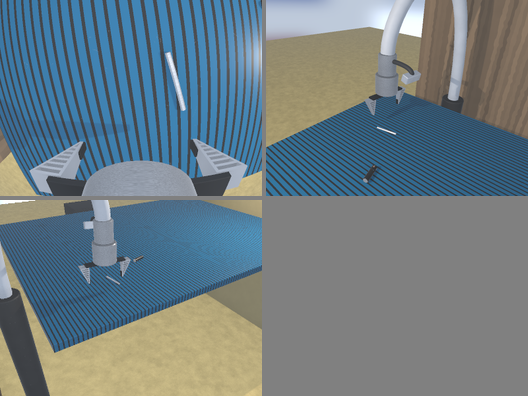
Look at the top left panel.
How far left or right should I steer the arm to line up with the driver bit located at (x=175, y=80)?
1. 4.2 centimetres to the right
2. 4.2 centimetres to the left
1. 4.2 centimetres to the right
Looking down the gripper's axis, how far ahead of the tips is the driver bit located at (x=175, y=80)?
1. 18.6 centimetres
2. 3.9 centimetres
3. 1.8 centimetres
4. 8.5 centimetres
2. 3.9 centimetres
